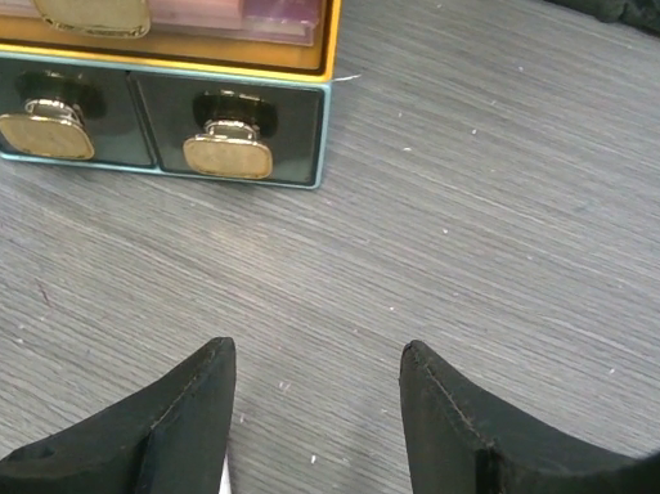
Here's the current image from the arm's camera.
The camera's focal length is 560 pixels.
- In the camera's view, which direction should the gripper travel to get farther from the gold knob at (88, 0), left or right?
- Right.
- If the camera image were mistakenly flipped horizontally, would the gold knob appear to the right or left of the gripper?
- Right.
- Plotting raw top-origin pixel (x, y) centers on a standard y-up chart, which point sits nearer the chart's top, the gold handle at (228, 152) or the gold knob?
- The gold handle.
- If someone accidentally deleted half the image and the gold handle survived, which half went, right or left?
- Right.
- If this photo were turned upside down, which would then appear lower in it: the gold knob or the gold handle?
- The gold knob.
